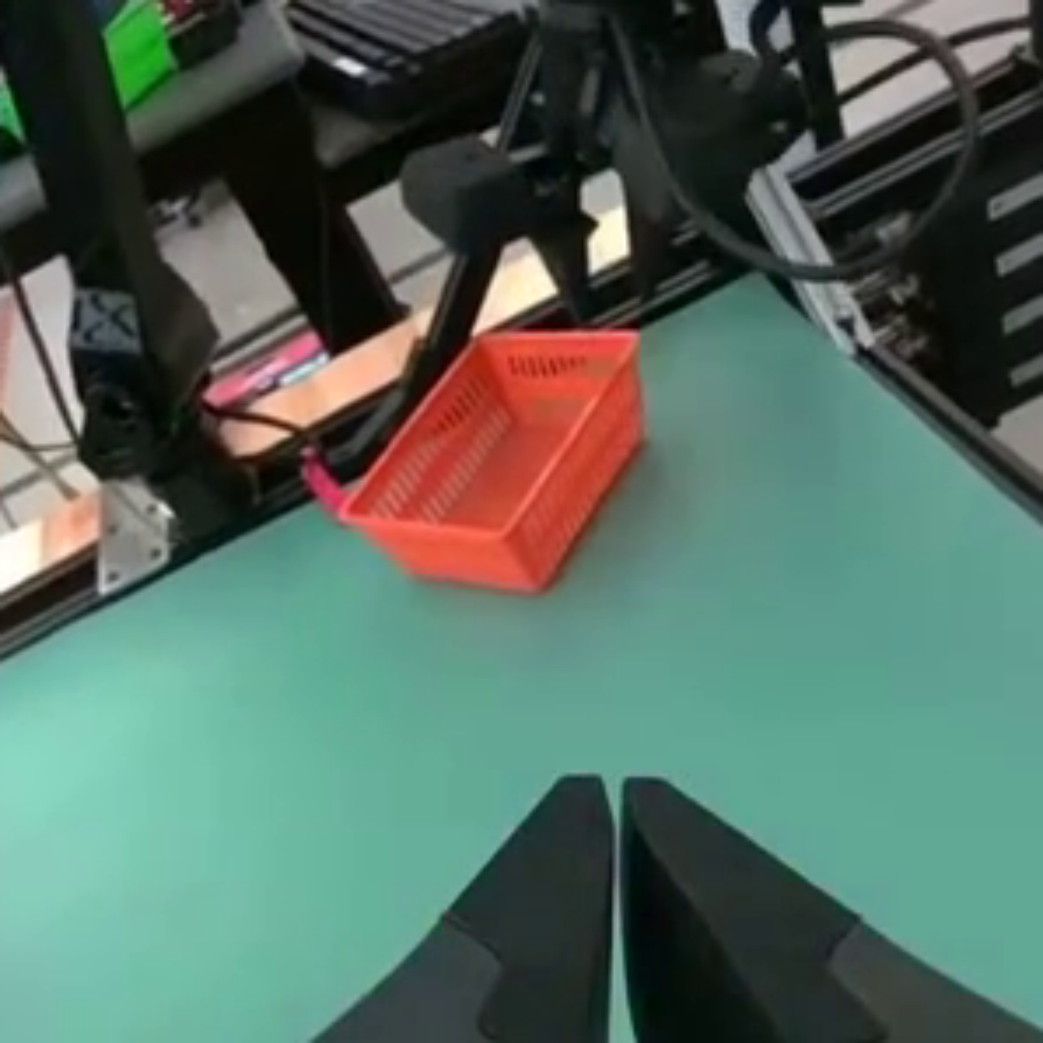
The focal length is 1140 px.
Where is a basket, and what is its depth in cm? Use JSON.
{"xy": [519, 425], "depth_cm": 64.9}
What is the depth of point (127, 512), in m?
0.728
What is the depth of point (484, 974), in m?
0.066
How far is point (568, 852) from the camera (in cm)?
8.6
